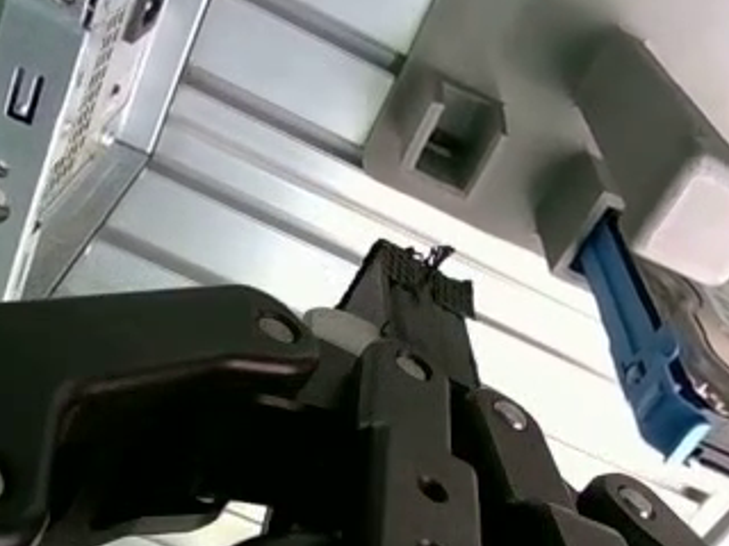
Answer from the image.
Depth-wise, of pixel [559, 230] and pixel [727, 376], the nearer is pixel [727, 376].
Seen from the camera, pixel [718, 67] lies at a depth of 341 mm.
Taking depth into account, pixel [365, 164] and pixel [639, 58] are 111 mm apart.
In the comparison between pixel [639, 58] and pixel [365, 164], the closer to the camera is pixel [639, 58].
The direct distance between pixel [718, 67] and pixel [559, 230] works out to 82 mm.
Judging by eye, pixel [306, 240] is 387 mm from the camera.
The distance from the camera to pixel [459, 126] is 346 mm.
